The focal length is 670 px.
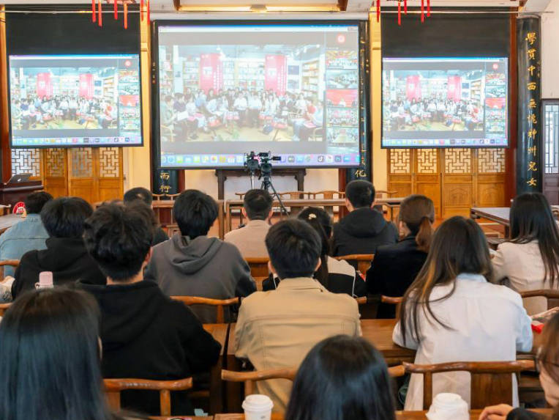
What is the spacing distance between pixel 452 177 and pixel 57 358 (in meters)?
9.14

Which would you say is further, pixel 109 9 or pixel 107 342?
pixel 109 9

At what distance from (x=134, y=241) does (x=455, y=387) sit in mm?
1116

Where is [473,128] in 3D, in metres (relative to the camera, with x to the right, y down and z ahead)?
(2.68, -1.12, 9.07)

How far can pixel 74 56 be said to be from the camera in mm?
8989

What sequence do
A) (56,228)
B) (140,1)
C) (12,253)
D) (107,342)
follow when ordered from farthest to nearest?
(140,1) > (12,253) > (56,228) > (107,342)

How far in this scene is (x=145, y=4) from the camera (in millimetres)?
8642

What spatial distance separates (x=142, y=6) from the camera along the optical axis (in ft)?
28.1

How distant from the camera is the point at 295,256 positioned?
2.15 metres

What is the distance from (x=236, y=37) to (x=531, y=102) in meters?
4.11

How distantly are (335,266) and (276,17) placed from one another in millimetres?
6354

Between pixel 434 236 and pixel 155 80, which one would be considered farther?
pixel 155 80

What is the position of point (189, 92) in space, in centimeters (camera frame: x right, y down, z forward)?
(-117, -153, 882)

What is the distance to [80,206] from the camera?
321 centimetres

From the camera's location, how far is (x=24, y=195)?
7935 millimetres

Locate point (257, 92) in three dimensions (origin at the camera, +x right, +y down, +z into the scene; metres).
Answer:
(-0.29, -1.55, 8.87)

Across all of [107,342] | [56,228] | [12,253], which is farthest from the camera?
[12,253]

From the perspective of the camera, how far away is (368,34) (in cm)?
895

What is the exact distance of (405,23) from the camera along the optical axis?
899cm

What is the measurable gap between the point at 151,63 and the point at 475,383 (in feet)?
25.6

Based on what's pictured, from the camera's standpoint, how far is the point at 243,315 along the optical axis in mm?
2114

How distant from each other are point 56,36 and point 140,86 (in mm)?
1269

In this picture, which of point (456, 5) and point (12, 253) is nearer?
point (12, 253)
